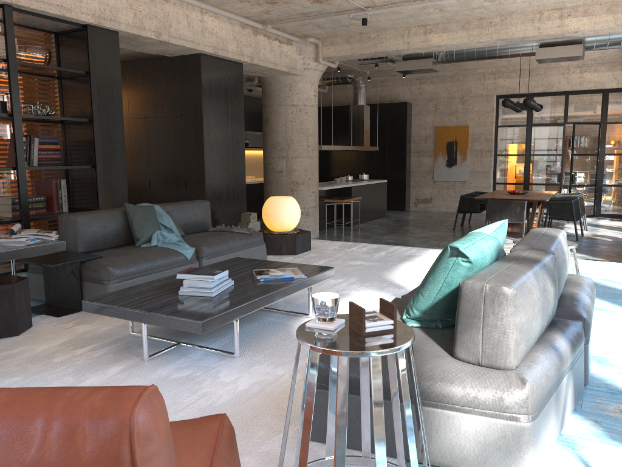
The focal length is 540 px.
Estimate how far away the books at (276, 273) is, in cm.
371.6
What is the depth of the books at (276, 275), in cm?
371.5
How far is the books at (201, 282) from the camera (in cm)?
334.9
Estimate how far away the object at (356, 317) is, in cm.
169.1
